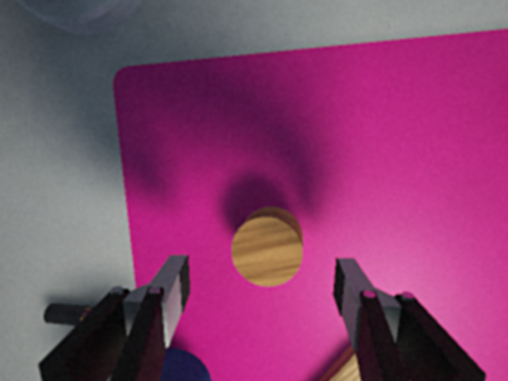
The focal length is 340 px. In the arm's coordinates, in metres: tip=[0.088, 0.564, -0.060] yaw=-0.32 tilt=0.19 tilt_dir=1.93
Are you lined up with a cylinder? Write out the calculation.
Cylinder: at (268, 247)
Going straight down, the gripper lands at: (266, 261)
Offset right in the picture ≈ 0.001 m
Offset up in the picture ≈ 0.008 m
Picture right, in the arm's axes = (cos(yaw), sin(yaw)) = (cos(-0.32), sin(-0.32)) = (0.949, -0.315)
Picture up, in the arm's axes = (-sin(yaw), cos(yaw)) = (0.315, 0.949)
Move = offset right × picture right + offset up × picture up = 0.001 × (0.949, -0.315) + 0.008 × (0.315, 0.949) = (0.003, 0.007) m
New position = tip + move = (0.088, 0.564) + (0.003, 0.007) = (0.091, 0.571) m
Length of the move = √(0.003² + 0.007²) = 0.008 m
Lined up (within 0.02 m)? 0.008 < 0.02, so yes
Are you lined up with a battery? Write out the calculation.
Battery: at (64, 314)
Going straight down, the gripper lands at: (266, 261)
Offset right in the picture ≈ -0.146 m
Offset up in the picture ≈ -0.056 m
Picture right, in the arm's axes = (cos(yaw), sin(yaw)) = (cos(-0.32), sin(-0.32)) = (0.949, -0.315)
Picture up, in the arm's axes = (-sin(yaw), cos(yaw)) = (0.315, 0.949)
Move = offset right × picture right + offset up × picture up = -0.146 × (0.949, -0.315) + (-0.056) × (0.315, 0.949) = (-0.156, -0.007) m
New position = tip + move = (0.088, 0.564) + (-0.156, -0.007) = (-0.068, 0.557) m
Length of the move = √((-0.156)² + (-0.007)²) = 0.156 m
Lined up (within 0.02 m)? 0.156 ≥ 0.02, so no
